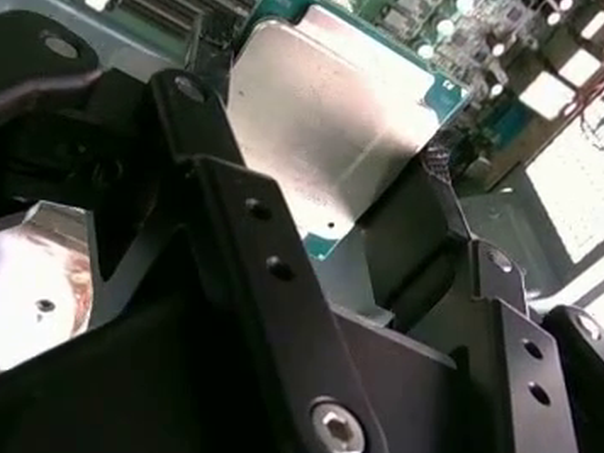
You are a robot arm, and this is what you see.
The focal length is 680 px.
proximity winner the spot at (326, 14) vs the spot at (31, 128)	spot at (31, 128)
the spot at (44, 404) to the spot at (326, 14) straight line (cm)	10.7
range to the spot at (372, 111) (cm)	14.9
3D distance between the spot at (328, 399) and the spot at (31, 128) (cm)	6.4
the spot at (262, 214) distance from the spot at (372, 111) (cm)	6.4
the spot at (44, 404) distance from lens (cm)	6.2
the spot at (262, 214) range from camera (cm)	9.3
